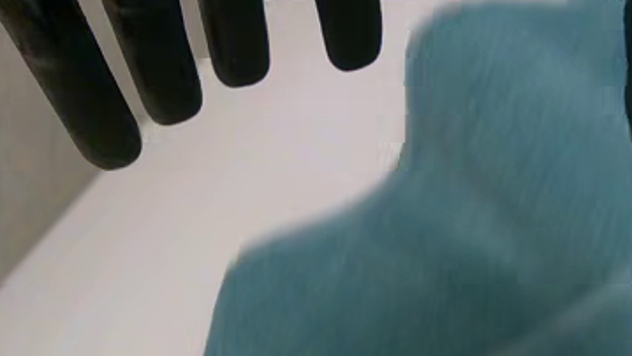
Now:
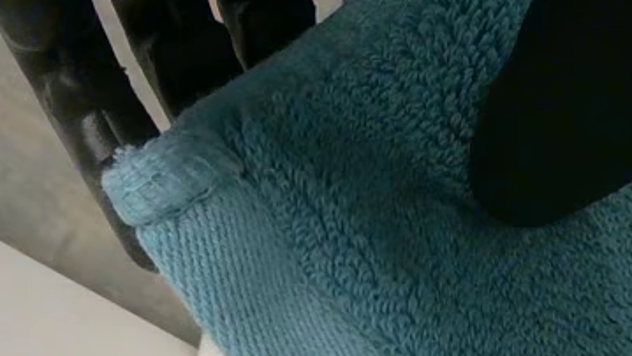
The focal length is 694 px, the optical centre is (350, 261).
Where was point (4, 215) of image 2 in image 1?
out of view
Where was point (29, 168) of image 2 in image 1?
out of view
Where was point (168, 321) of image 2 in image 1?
out of view
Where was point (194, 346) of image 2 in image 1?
out of view
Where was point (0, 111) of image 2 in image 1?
out of view
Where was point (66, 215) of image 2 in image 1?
out of view
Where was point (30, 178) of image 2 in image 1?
out of view
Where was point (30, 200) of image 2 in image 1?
out of view
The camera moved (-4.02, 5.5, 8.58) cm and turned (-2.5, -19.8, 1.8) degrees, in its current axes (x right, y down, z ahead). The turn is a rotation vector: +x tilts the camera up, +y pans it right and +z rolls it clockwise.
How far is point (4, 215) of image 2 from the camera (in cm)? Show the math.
Same point in image 1: out of view, so can't triangulate
Depth by eye: about 55.3 cm
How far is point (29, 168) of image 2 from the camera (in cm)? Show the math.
Same point in image 1: out of view, so can't triangulate
Depth by eye: about 54.4 cm
